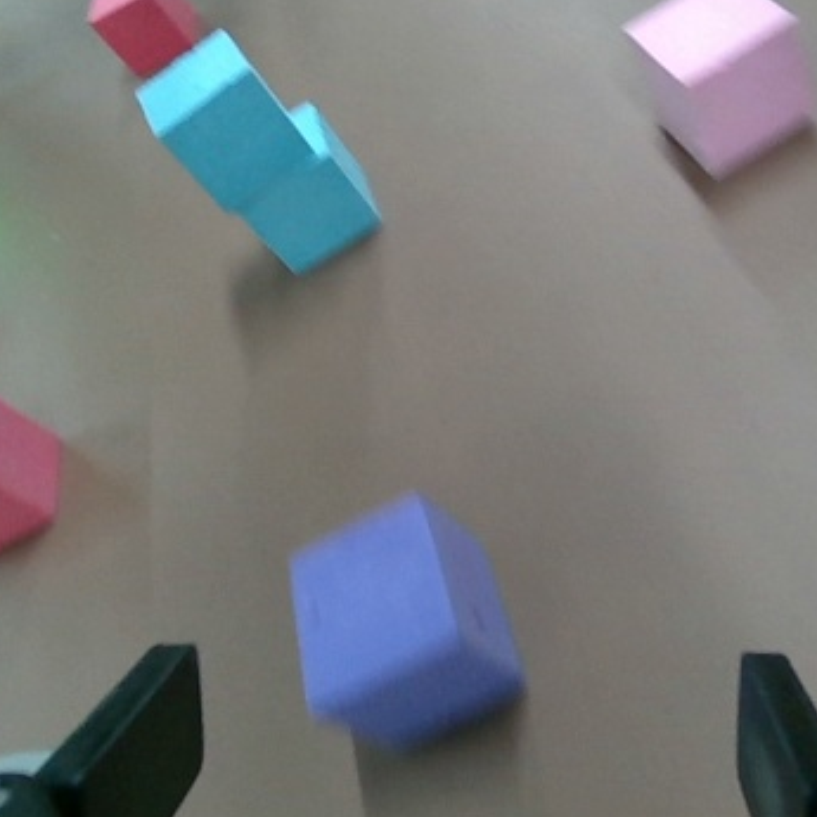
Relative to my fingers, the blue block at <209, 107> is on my left.
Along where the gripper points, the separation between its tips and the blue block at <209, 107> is 31.9 cm.
